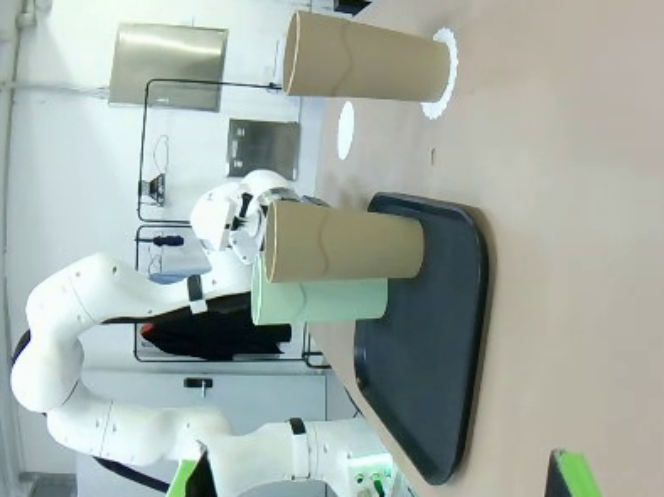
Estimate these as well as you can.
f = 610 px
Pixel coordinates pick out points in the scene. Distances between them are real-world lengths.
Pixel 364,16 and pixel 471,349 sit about 24 inches from each other.
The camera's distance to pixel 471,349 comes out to 19 inches.
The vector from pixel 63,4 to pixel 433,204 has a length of 163 inches.
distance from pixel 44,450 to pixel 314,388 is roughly 90 inches
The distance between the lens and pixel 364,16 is 36 inches.
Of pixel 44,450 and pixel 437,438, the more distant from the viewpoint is pixel 44,450.
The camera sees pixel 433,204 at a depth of 23 inches.
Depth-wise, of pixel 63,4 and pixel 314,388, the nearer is pixel 63,4.
